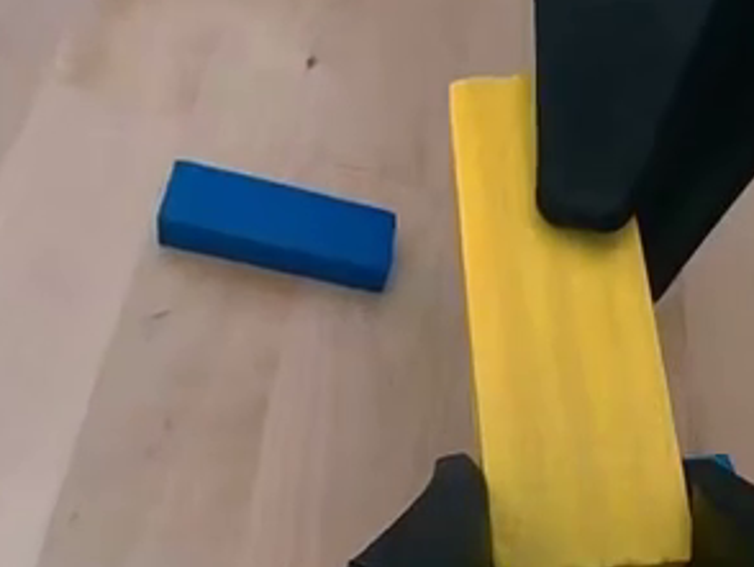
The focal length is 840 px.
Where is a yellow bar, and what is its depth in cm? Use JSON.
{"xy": [578, 442], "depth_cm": 9.8}
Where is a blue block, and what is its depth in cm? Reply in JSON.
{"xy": [242, 219], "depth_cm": 25.5}
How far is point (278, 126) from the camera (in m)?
0.293
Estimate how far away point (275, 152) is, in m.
0.288
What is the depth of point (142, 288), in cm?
25.0
